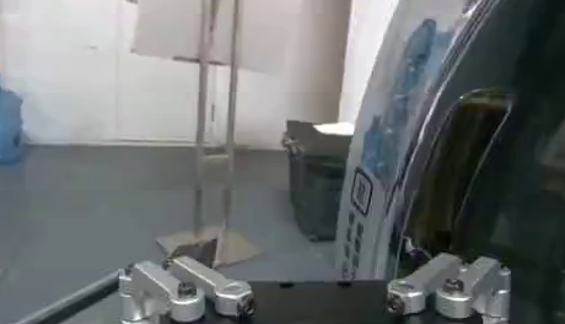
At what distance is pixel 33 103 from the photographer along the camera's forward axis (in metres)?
2.819

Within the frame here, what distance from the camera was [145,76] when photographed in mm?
3049

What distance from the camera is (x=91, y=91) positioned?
9.632 feet

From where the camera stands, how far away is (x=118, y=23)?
9.618 feet

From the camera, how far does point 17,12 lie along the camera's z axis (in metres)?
2.691

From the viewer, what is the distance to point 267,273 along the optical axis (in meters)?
1.346

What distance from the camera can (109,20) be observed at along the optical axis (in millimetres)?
2907

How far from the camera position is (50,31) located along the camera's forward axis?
278.6cm

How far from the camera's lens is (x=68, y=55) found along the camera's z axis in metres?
2.853
